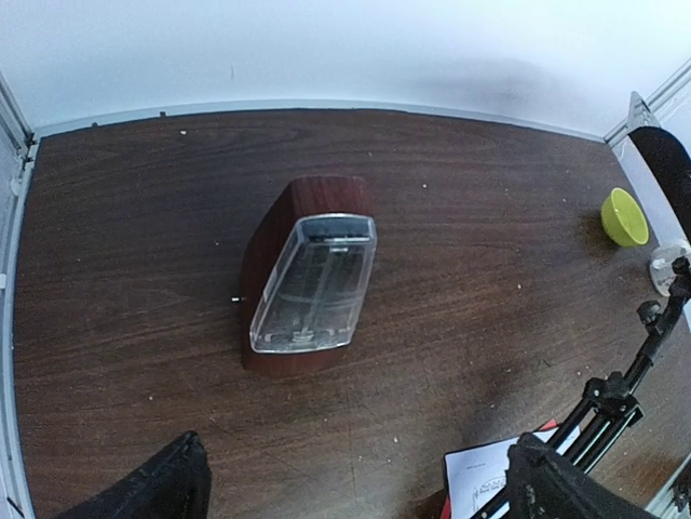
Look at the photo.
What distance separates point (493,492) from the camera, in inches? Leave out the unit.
12.7
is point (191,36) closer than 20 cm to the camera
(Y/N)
N.
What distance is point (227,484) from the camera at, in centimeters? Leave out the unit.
26.6
